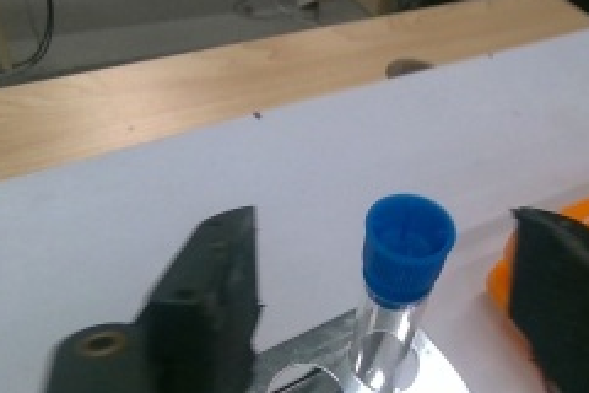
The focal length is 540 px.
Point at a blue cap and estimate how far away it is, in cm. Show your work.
Pixel: (408, 239)
Endpoints: (409, 195), (409, 300)
Span in pixels = 300 - 195 = 105 px
Real span ~ 2.0 cm
Distance = focal length * real span / span in pixels = 540 * 2.0 / 105 = 10.3 cm
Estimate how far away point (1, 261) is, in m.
0.221
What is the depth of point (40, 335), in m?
0.203
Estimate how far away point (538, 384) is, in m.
0.227
